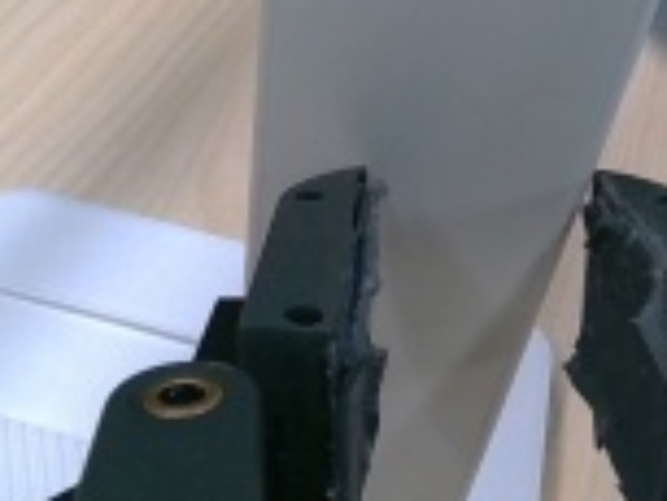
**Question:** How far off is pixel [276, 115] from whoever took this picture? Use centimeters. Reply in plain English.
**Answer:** From the viewpoint of this photo, pixel [276, 115] is 10.3 centimeters away.

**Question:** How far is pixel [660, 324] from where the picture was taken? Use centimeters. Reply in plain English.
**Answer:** The distance between the lens and pixel [660, 324] is 8.2 centimeters.

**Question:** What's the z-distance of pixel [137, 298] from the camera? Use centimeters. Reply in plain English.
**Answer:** The camera is separated from pixel [137, 298] by 27.7 centimeters.

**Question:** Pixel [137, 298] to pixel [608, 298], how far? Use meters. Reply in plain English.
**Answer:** The real-world distance between pixel [137, 298] and pixel [608, 298] is approximately 0.199 meters.

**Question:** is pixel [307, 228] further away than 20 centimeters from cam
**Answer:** No

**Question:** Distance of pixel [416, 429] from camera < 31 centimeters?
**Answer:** Yes

